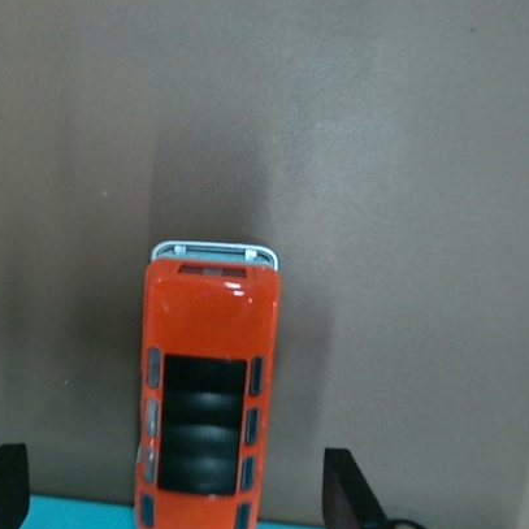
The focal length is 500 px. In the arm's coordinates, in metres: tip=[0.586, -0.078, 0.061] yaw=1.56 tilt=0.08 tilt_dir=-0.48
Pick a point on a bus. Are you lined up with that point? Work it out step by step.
Bus: at (204, 407)
Going straight down, the gripper lands at: (183, 443)
Error right in the image ≈ 0.008 m
Error up in the image ≈ 0.013 m
Image right, in the arm's axes = (cos(yaw), sin(yaw)) = (cos(1.56), sin(1.56)) = (0.011, 1.000)
Image up, in the arm's axes = (-sin(yaw), cos(yaw)) = (-1.000, 0.011)
Move = error right * image right + error up * image up = 0.008 * (0.011, 1.000) + 0.013 * (-1.000, 0.011) = (-0.013, 0.008) m
Goal = tip + move = (0.586, -0.078) + (-0.013, 0.008) = (0.573, -0.070) m
Length of the move = sqrt((-0.013)^2 + 0.008^2) = 0.015 m
Lined up (within 0.02 m)? 0.015 < 0.02, so yes
